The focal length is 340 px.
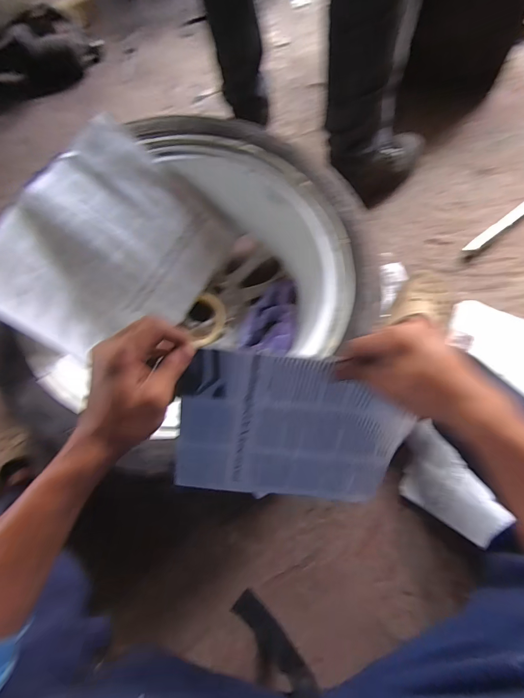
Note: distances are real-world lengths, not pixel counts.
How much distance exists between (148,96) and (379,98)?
0.801 meters

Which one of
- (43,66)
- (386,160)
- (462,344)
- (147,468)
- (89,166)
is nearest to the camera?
(147,468)

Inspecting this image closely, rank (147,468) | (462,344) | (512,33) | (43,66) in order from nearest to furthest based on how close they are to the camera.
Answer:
1. (147,468)
2. (462,344)
3. (512,33)
4. (43,66)

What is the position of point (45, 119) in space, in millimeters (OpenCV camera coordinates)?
(-698, -737, 1085)

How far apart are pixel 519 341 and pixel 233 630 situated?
2.268ft

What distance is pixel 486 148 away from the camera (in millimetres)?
868

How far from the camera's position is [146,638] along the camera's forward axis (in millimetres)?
508

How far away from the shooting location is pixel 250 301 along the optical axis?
64.3 cm

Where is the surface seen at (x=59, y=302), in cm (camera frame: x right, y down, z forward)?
(-28.2, -6.4, 47.1)

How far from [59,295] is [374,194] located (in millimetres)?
610

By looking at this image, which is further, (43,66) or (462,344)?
(43,66)

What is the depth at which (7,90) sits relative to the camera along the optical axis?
995 mm

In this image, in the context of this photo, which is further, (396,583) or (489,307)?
(489,307)

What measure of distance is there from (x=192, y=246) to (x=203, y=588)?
0.561 m

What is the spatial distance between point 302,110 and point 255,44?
336 millimetres

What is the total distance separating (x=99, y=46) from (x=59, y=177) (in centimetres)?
112.8

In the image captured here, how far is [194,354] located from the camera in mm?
270

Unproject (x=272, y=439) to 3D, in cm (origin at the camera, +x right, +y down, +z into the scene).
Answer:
(1.1, 9.2, 34.1)

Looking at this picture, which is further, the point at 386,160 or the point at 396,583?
the point at 386,160

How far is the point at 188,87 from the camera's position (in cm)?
108.6

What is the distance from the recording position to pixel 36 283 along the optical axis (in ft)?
1.475

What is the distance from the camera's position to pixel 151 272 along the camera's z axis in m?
0.549

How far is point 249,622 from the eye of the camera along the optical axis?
50.5 cm
